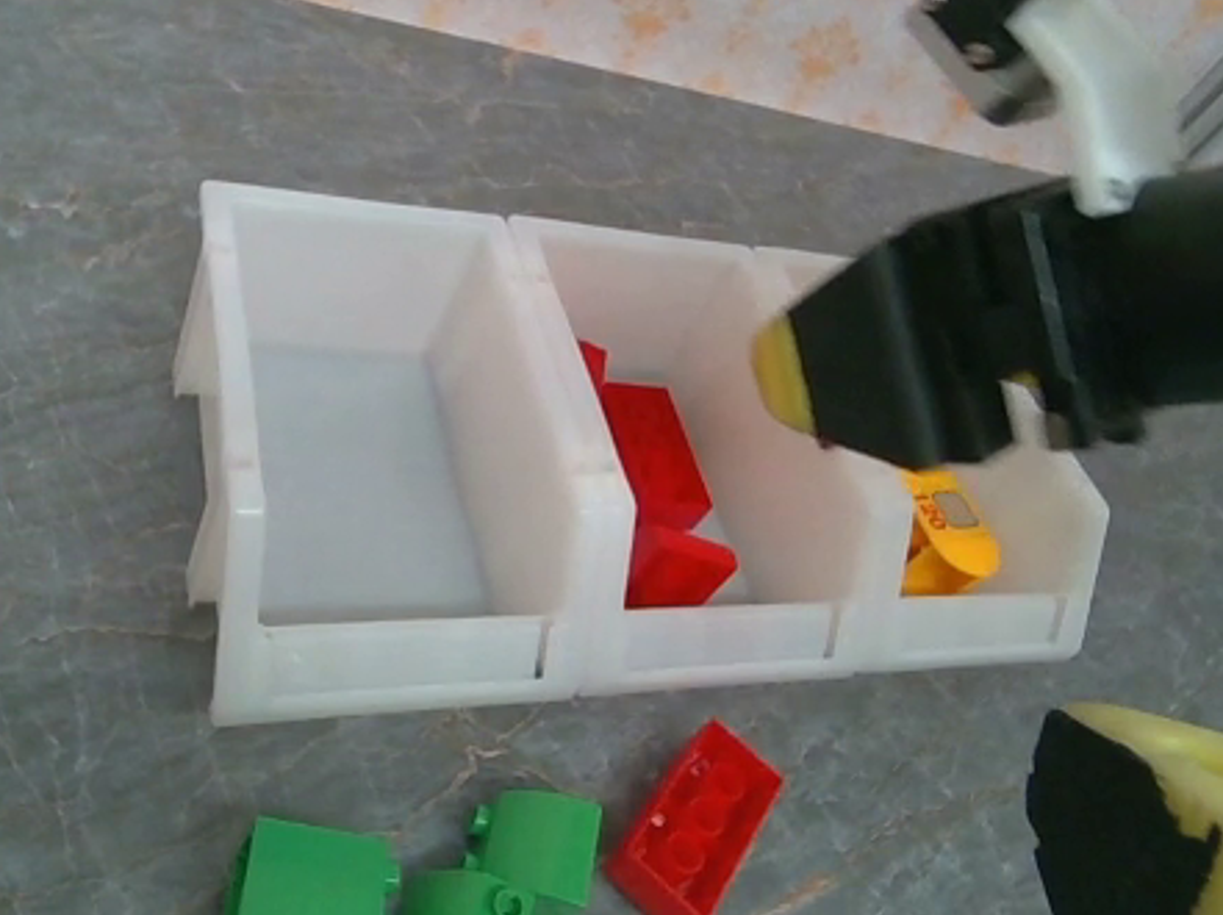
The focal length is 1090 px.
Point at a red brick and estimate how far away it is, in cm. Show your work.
Location: (700, 822)
Opposite edges: (643, 914), (750, 749)
Span in the image = sqrt((750 - 643)^2 + (914 - 749)^2) = 197 px
Physical span: about 6.8 cm
Depth = focal length * physical span / span in the image = 1090 * 6.8 / 197 = 37.6 cm
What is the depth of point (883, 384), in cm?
27.0
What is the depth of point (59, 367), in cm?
41.2
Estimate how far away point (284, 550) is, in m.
0.391
